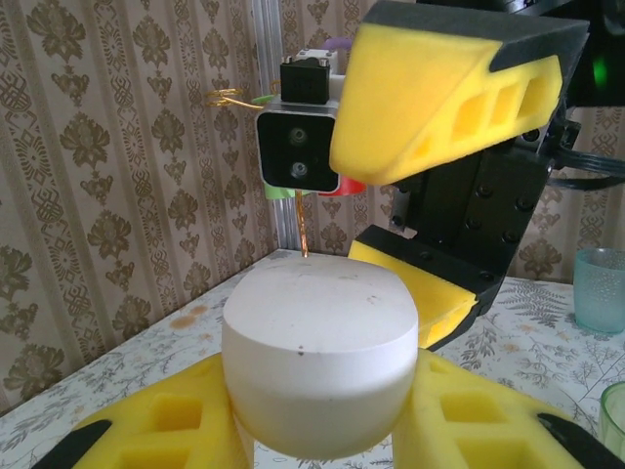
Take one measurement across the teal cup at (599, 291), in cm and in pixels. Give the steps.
Physical size ≈ 11.1 cm
Edges: (599, 248), (599, 331)
Apparent size = 331 − 248 = 83 px
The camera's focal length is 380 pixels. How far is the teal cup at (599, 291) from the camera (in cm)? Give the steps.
Distance = focal length × physical size ÷ apparent size = 380 × 11.1 ÷ 83 = 50.8 cm
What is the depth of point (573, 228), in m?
0.648
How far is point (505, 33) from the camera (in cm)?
7.8
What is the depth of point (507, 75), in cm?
8.1
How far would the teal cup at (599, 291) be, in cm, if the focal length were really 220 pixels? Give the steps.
Distance = focal length × physical size ÷ apparent size = 220 × 11.1 ÷ 83 = 29.4 cm
